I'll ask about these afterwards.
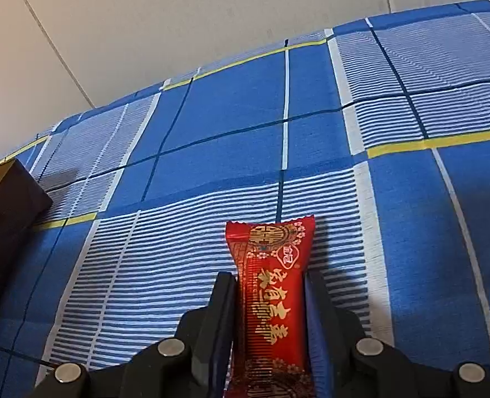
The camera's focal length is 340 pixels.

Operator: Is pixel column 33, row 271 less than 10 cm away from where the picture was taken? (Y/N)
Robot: N
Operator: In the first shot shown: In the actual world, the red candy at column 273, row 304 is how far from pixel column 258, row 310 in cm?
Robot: roughly 0.5 cm
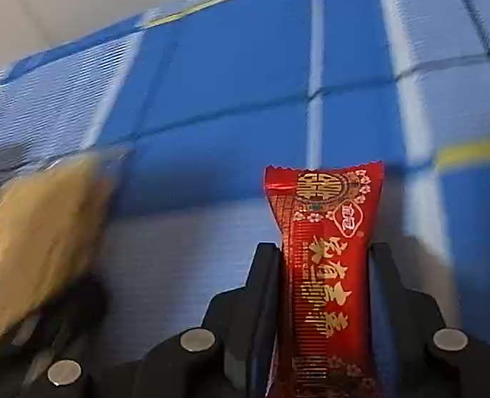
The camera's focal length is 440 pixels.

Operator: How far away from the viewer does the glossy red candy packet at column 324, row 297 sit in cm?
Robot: roughly 10.6 cm
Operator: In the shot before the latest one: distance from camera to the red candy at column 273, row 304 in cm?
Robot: roughly 10.6 cm
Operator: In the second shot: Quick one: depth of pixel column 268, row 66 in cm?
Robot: roughly 20.4 cm
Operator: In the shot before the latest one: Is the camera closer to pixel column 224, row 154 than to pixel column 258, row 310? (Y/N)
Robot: N
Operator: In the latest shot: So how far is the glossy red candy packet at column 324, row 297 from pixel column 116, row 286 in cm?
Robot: roughly 9.6 cm
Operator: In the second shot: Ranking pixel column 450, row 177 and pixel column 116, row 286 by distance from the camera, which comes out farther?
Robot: pixel column 116, row 286
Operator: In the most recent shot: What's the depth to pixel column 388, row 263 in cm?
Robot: roughly 10.0 cm
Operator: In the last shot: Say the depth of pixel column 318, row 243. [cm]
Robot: roughly 11.2 cm
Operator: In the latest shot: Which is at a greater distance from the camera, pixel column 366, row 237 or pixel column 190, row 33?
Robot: pixel column 190, row 33
